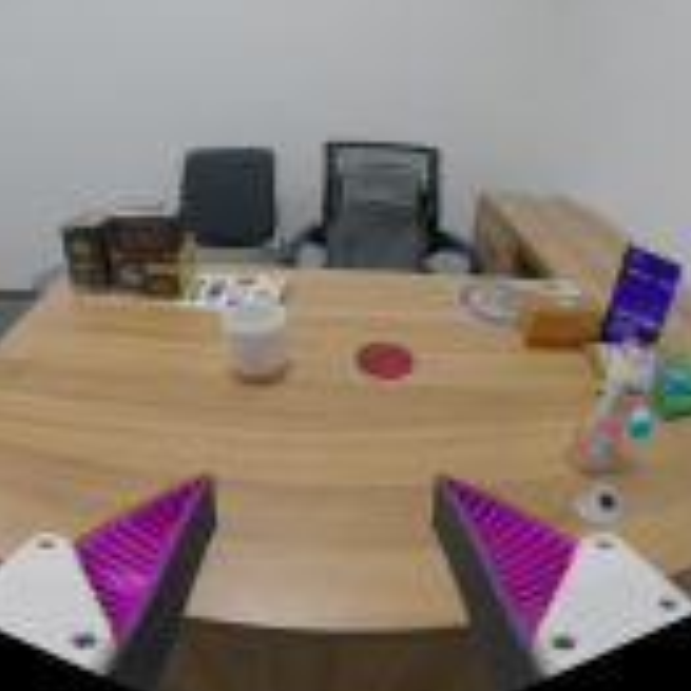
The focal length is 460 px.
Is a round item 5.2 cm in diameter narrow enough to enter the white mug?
yes

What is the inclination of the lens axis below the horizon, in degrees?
about 34°

